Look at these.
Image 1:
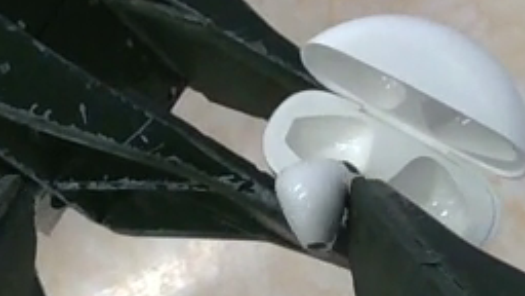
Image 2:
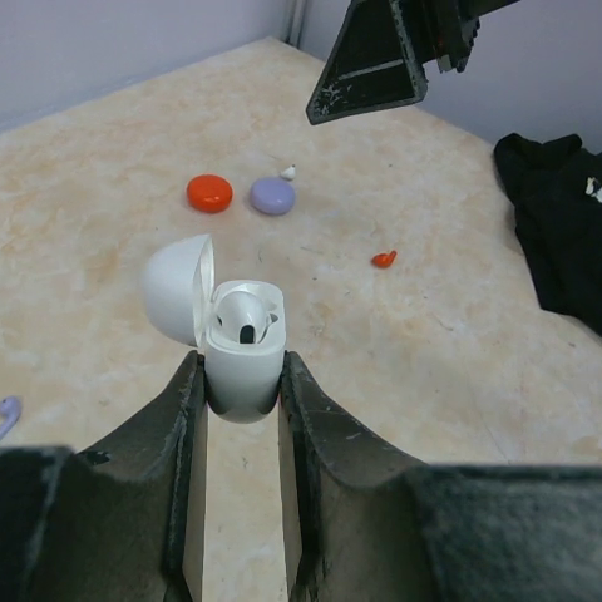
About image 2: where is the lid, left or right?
Left
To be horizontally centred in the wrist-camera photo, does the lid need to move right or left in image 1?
Left
